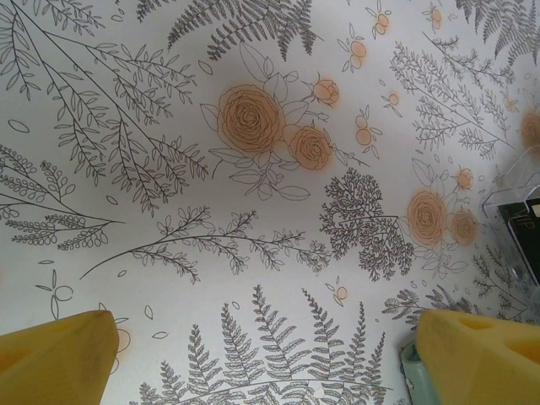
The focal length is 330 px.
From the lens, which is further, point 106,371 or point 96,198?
point 96,198

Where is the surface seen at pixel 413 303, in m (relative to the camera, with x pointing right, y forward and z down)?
(0.097, 0.226, 0.069)

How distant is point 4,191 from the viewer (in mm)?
134

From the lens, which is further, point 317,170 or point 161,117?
point 317,170

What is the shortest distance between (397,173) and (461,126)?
86 millimetres

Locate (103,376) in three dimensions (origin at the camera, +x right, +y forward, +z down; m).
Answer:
(-0.044, 0.085, 0.045)

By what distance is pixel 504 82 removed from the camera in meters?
0.297

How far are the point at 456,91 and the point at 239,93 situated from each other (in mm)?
190

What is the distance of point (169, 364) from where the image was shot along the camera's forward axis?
0.509 ft

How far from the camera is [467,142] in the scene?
10.49 inches

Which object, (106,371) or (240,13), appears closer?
(106,371)

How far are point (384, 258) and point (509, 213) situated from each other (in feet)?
0.443

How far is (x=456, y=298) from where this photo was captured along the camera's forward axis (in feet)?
0.804

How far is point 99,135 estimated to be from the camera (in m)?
0.151

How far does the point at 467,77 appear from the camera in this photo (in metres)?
0.275

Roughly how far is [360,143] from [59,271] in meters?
0.182

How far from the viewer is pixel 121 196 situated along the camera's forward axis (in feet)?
0.501
